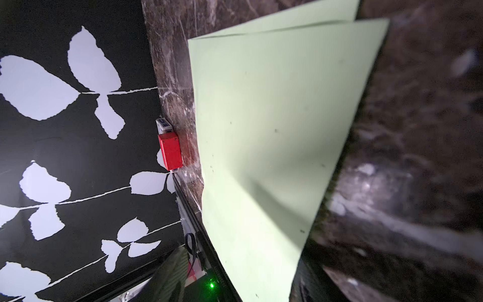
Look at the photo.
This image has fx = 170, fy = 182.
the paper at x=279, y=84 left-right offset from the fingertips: right by 1.8 centimeters
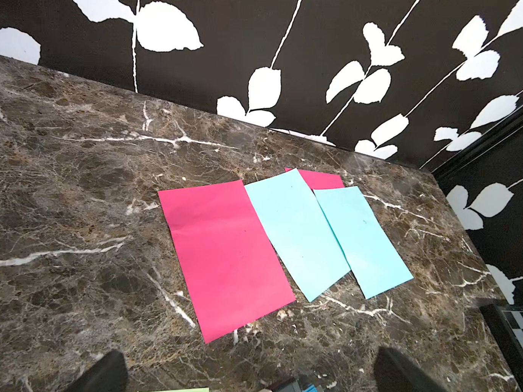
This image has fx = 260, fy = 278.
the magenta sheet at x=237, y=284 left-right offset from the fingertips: left by 1.4 centimeters
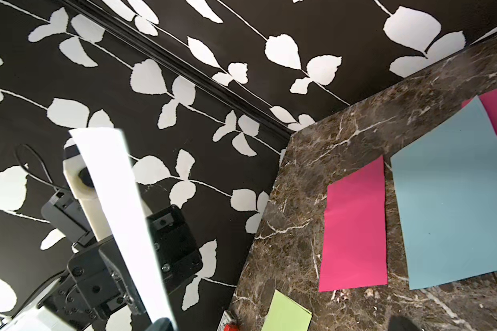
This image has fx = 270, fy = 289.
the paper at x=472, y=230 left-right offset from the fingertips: right by 21.7 centimeters
